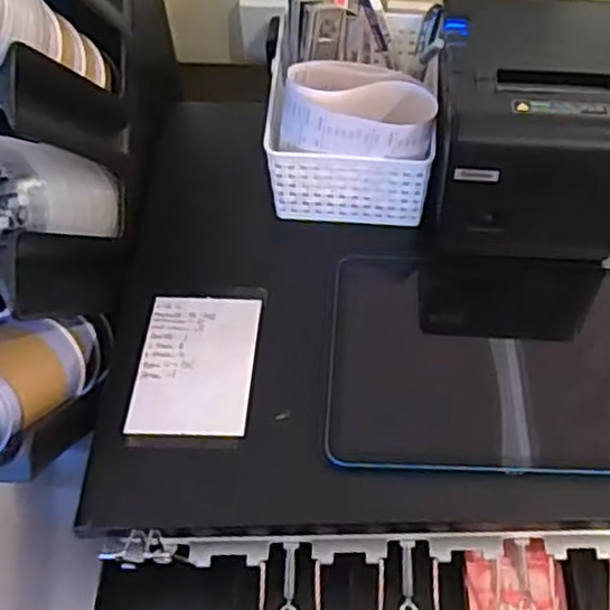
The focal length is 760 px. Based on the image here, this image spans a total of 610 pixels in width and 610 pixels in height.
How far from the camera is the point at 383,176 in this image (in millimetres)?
593

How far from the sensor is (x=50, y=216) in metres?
0.529

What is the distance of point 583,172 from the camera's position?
53.4 cm

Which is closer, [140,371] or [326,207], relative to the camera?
[140,371]

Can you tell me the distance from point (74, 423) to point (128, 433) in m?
0.043

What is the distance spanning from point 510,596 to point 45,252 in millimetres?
389

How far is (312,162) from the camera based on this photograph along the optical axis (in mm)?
594

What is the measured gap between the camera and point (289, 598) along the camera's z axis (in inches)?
19.77

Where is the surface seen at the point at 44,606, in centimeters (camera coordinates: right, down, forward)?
(-22.8, 26.6, 70.7)

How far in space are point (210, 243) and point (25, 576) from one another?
1.194 feet

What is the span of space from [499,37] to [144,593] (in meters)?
0.463

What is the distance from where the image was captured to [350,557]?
506 mm

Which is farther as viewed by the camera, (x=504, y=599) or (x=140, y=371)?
(x=140, y=371)

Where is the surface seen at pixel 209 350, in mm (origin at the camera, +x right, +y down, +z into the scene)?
(-68, 33, 569)

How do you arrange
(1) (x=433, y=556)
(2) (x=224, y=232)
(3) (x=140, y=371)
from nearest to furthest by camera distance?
(1) (x=433, y=556), (3) (x=140, y=371), (2) (x=224, y=232)

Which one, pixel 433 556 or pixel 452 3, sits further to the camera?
pixel 452 3

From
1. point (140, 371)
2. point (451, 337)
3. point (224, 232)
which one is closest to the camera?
point (140, 371)

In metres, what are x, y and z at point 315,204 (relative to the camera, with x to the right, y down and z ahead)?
(0.009, -0.082, 0.626)

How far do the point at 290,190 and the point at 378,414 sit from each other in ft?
0.749

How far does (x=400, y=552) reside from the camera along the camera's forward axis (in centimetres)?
50.5

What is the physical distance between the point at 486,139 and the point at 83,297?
1.073 feet

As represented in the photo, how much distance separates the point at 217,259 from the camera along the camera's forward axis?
847mm

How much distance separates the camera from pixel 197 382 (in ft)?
1.810
